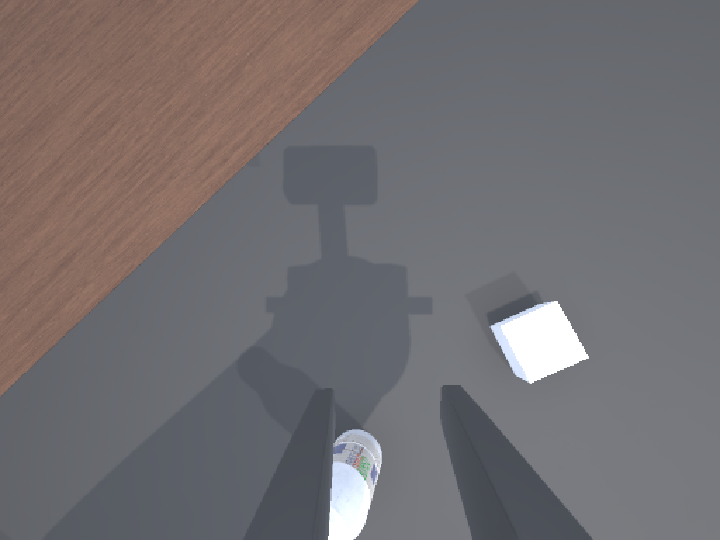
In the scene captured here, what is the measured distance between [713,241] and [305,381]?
373 millimetres

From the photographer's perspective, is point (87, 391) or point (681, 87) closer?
point (681, 87)

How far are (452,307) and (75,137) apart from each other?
1863 millimetres

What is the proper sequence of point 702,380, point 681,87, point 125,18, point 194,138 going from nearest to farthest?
point 702,380 < point 681,87 < point 194,138 < point 125,18

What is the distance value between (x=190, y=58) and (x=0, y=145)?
0.91m

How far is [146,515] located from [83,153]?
66.14 inches

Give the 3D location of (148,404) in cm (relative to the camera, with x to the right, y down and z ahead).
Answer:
(-20.8, 13.2, 38.2)

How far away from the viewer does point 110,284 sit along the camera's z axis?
1.48 meters

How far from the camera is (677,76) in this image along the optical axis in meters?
0.35

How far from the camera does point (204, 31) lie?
1576mm

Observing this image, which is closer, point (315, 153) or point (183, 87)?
point (315, 153)

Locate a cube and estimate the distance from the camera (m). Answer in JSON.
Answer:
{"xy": [539, 342], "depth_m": 0.293}

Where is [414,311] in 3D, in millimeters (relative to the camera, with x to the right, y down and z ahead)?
(50, 38, 356)

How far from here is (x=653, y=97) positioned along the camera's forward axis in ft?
1.15

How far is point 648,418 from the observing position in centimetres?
31.5

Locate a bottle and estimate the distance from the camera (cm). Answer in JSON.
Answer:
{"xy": [353, 483], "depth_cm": 24.5}

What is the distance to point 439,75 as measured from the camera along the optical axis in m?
0.39

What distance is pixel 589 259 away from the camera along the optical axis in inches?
13.37

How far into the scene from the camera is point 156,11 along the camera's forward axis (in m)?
1.63
